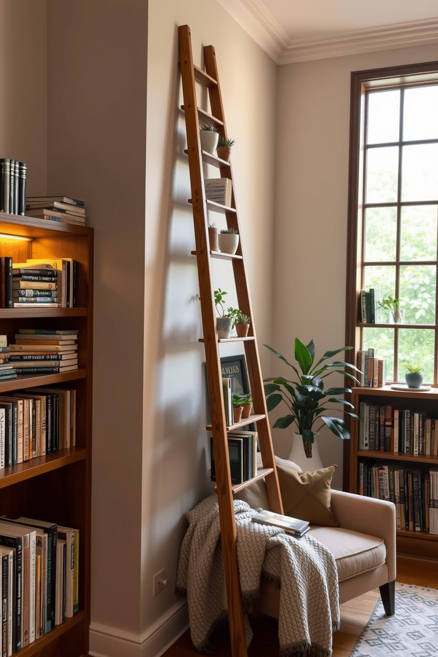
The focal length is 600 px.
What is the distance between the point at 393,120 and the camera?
13.1 feet

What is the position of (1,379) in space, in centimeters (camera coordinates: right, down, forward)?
(-78, 18, 215)

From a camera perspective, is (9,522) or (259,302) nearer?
(9,522)

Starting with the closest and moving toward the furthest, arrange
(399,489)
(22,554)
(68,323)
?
(22,554), (68,323), (399,489)

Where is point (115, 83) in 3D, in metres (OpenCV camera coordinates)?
(-0.43, -1.03, 2.52)

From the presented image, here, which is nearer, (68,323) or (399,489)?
(68,323)

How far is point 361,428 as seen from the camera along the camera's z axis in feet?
12.4

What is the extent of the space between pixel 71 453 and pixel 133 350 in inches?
19.3

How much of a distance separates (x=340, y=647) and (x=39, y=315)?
1.94 m

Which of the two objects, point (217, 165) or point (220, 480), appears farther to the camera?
point (217, 165)

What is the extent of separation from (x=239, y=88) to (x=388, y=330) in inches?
70.8

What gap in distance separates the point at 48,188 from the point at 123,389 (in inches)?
38.2

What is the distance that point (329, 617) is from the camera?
7.88 feet

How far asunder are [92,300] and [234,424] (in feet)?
2.69

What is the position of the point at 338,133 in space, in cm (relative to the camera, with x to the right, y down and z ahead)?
(79, -129, 397)

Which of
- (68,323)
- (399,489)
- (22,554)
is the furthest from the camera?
(399,489)

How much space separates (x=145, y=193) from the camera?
8.07ft

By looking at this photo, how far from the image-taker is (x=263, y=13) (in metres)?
3.48

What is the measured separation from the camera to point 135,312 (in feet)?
8.16

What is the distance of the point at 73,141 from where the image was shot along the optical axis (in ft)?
8.59

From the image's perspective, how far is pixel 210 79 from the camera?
9.52ft

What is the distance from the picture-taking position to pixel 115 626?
2.54 m

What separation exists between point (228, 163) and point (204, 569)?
6.23ft
